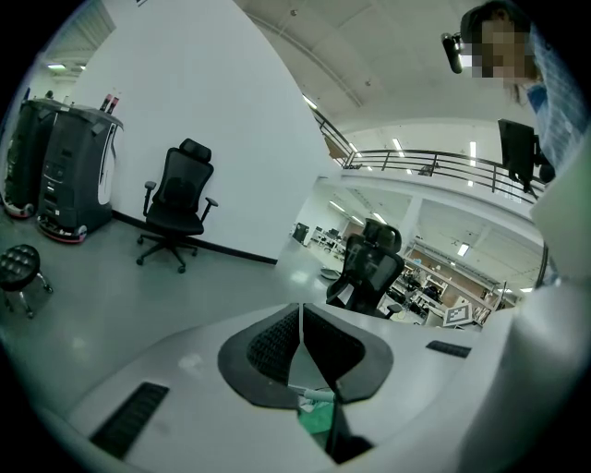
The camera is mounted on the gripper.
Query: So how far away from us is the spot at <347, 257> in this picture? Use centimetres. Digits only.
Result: 115.5
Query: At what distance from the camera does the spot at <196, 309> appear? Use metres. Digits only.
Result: 0.838
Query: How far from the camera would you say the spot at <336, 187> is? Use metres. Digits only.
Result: 4.565
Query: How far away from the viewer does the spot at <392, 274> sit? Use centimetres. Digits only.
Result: 78.0
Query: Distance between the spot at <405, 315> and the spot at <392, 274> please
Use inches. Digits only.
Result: 81.3
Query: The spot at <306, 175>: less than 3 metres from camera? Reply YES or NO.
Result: YES.
